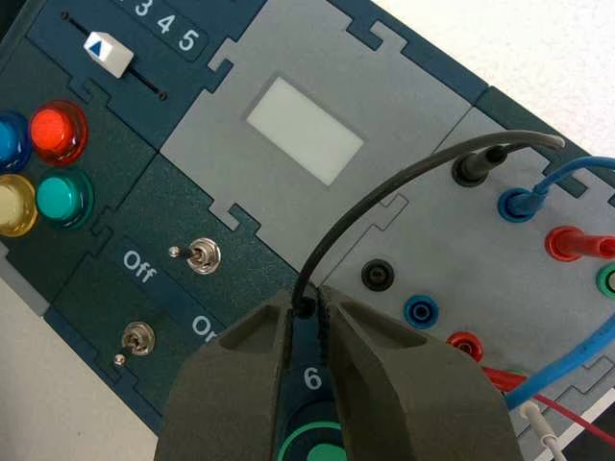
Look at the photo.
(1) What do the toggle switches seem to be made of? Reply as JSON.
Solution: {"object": "toggle switches", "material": "metal"}
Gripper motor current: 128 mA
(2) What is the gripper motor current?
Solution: 128 mA
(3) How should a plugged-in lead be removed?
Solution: Grip it by the plug and pull straight out of the socket, rather than tugging on the wire.
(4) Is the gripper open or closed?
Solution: The gripper looks closed, with its fingertips nearly together.
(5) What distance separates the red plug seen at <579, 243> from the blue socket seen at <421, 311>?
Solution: roughly 2.4 inches
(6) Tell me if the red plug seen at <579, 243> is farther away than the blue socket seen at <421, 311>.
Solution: no
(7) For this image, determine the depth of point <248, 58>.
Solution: roughly 7.2 inches
